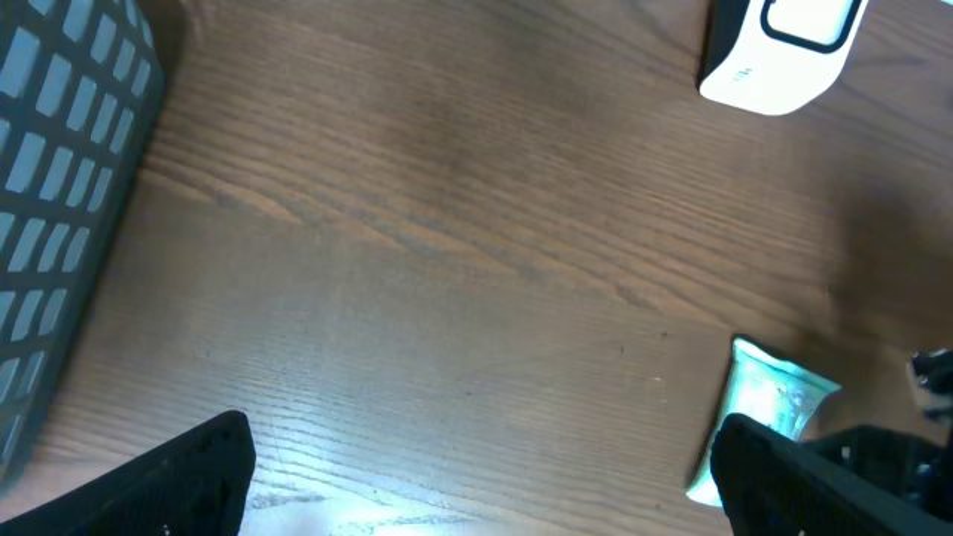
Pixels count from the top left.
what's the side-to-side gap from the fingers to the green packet right 24.7cm
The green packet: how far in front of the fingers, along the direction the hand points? 24.2cm
